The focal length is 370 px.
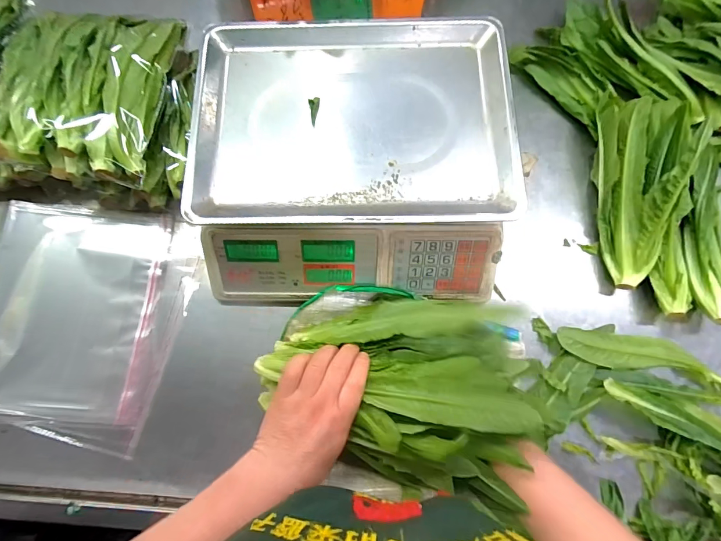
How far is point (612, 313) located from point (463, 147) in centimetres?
28.6

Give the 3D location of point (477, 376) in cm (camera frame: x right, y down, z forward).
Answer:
(10.3, 9.3, 33.4)

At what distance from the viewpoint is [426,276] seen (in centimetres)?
42.7

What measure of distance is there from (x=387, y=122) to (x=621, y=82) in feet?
1.234

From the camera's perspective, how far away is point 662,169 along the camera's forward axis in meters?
0.442

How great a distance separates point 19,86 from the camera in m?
0.385

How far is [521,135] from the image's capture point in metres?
0.515

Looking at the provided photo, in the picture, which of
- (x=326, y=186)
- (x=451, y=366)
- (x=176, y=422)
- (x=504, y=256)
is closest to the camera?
(x=451, y=366)

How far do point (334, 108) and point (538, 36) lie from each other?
1.157 feet

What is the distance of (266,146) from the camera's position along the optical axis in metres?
0.395

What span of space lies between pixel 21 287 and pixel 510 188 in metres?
0.589

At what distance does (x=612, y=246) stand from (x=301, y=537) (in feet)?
1.511

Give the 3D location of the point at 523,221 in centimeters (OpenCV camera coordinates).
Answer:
(21.1, -6.6, 48.8)

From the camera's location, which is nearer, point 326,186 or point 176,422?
point 326,186

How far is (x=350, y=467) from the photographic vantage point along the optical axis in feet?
1.311

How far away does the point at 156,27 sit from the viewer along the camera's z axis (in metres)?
0.436

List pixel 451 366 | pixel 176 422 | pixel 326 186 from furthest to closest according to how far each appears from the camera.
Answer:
pixel 176 422
pixel 326 186
pixel 451 366

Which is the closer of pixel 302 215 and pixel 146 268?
pixel 302 215

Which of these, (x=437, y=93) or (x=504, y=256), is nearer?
(x=437, y=93)

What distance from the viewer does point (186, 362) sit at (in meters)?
0.437

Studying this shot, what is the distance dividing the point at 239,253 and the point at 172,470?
9.97 inches

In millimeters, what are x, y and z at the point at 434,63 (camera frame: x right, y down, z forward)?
(83, -236, 418)

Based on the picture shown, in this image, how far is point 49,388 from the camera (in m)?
0.428
